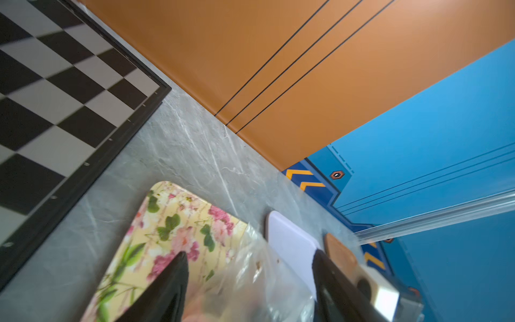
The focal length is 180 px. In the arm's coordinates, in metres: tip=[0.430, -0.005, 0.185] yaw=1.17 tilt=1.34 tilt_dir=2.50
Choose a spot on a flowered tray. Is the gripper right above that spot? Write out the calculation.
Flowered tray: pixel (177, 223)
Going straight down, the gripper lands at: (135, 301)
Error right in the picture: about 0.020 m
Error up in the picture: about 0.082 m
Picture right, in the arm's axes = (cos(yaw), sin(yaw)) = (cos(1.17), sin(1.17)) = (0.390, 0.921)
Picture up, in the arm's axes = (-sin(yaw), cos(yaw)) = (-0.921, 0.390)
Move = error right * picture right + error up * picture up = 0.020 * (0.390, 0.921) + 0.082 * (-0.921, 0.390) = (-0.068, 0.050) m
New position = tip + move = (0.430, -0.005) + (-0.068, 0.050) = (0.362, 0.045) m
Distance to move = sqrt((-0.068)^2 + 0.050^2) = 0.084 m
Lined up (within 0.02 m)? 0.084 >= 0.02, so no
